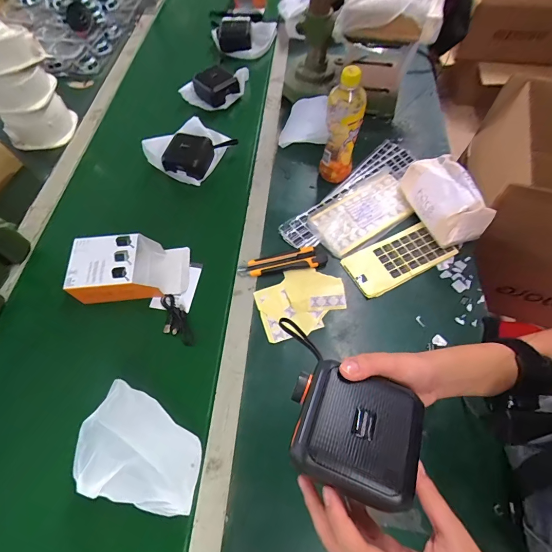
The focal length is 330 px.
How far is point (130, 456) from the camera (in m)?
0.398
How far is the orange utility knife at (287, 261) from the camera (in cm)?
59.8
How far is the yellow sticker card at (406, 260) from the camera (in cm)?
60.6
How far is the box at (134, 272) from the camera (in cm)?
57.3
